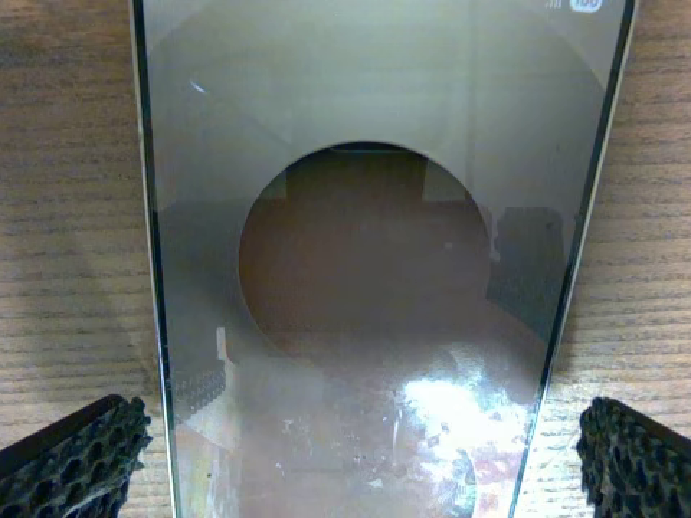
**Question:** In this image, is the glossy slab seen at [375, 288] less than 4 centimeters from the tips of the fingers?
**Answer:** Yes

